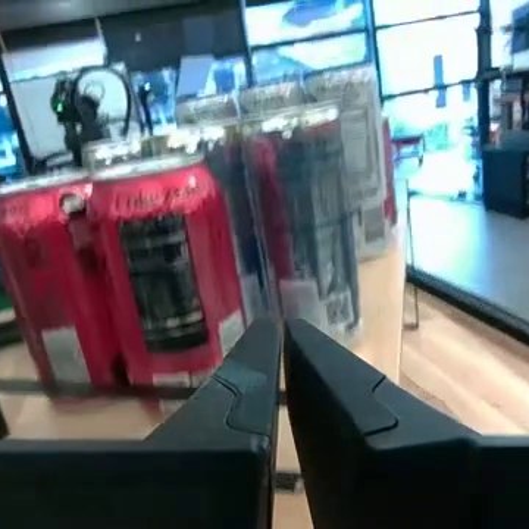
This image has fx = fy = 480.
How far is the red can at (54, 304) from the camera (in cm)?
24.5
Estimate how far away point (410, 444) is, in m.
0.057
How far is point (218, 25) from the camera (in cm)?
407.2
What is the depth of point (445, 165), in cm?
419.5
